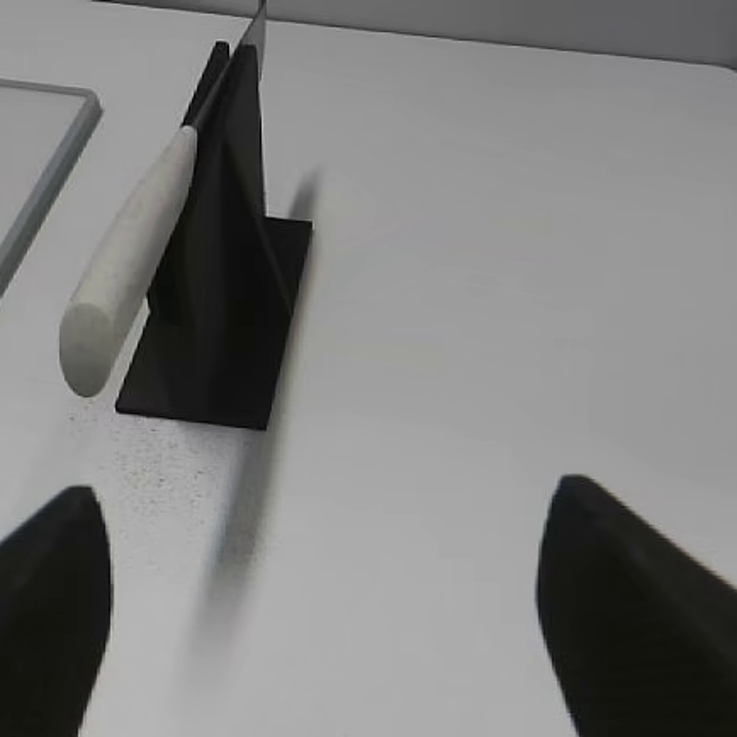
<question>The knife stand seen at (226,298), left or right of the fingertips, and how much?</question>
<answer>1.8 inches left</answer>
<question>Forward distance along the tool axis, fingertips to the knife stand seen at (226,298)?</question>
<answer>11.6 inches</answer>
